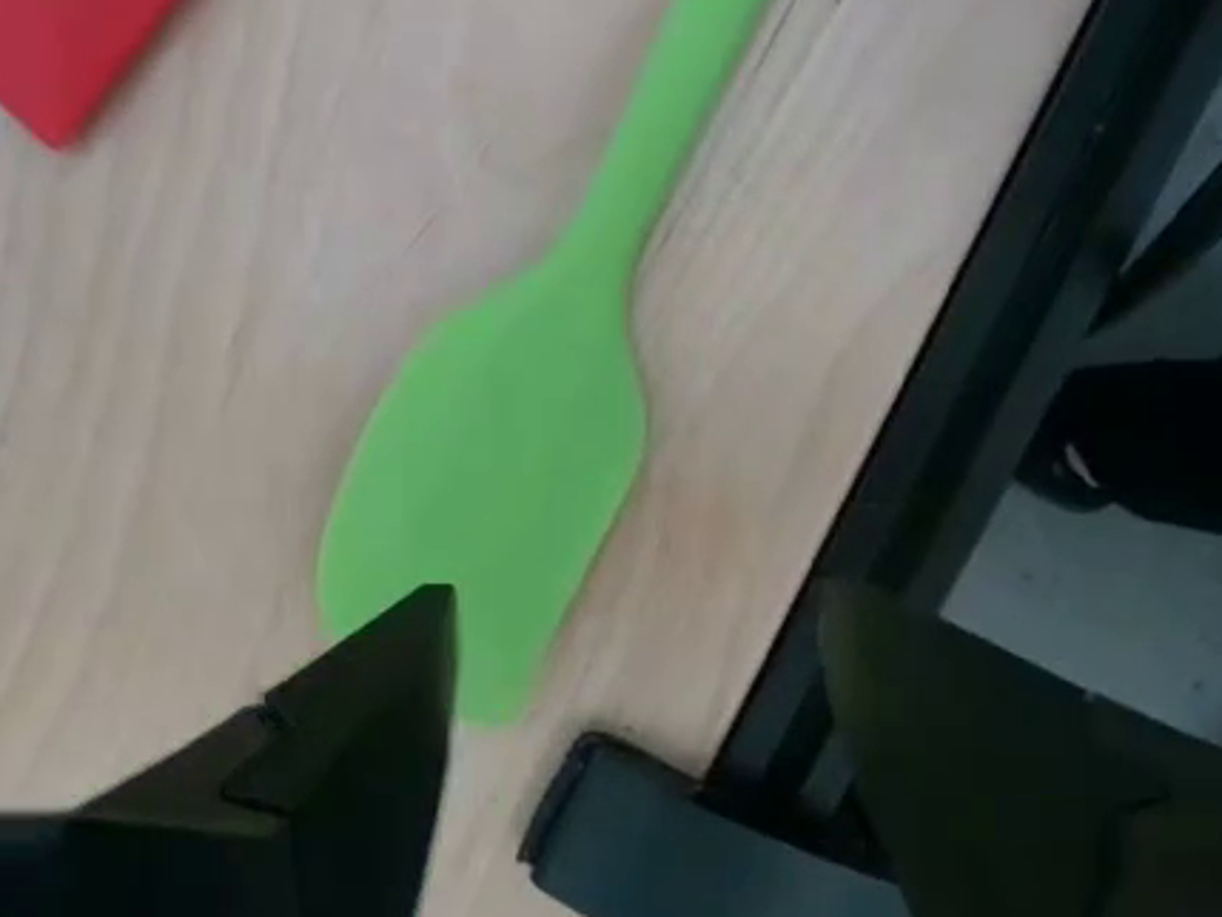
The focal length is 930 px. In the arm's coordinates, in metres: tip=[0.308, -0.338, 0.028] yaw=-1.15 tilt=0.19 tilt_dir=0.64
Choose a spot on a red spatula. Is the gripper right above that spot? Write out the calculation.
Red spatula: pixel (41, 1)
Spot straight below the gripper: (625, 566)
Offset right in the picture ≈ -0.079 m
Offset up in the picture ≈ 0.077 m
Picture right, in the arm's axes = (cos(yaw), sin(yaw)) = (cos(-1.15), sin(-1.15)) = (0.408, -0.913)
Picture up, in the arm's axes = (-sin(yaw), cos(yaw)) = (0.913, 0.408)
Move = offset right × picture right + offset up × picture up = -0.079 × (0.408, -0.913) + 0.077 × (0.913, 0.408) = (0.038, 0.104) m
New position = tip + move = (0.308, -0.338) + (0.038, 0.104) = (0.346, -0.234) m
Length of the move = √(0.038² + 0.104²) = 0.111 m
Lined up (within 0.02 m)? 0.111 ≥ 0.02, so no
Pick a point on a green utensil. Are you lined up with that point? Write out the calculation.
Green utensil: pixel (502, 439)
Spot straight below the gripper: (625, 566)
Offset right in the picture ≈ -0.016 m
Offset up in the picture ≈ 0.017 m
Picture right, in the arm's axes = (cos(yaw), sin(yaw)) = (cos(-1.15), sin(-1.15)) = (0.408, -0.913)
Picture up, in the arm's axes = (-sin(yaw), cos(yaw)) = (0.913, 0.408)
Move = offset right × picture right + offset up × picture up = -0.016 × (0.408, -0.913) + 0.017 × (0.913, 0.408) = (0.009, 0.022) m
New position = tip + move = (0.308, -0.338) + (0.009, 0.022) = (0.317, -0.316) m
Length of the move = √(0.009² + 0.022²) = 0.024 m
Lined up (within 0.02 m)? 0.024 ≥ 0.02, so no
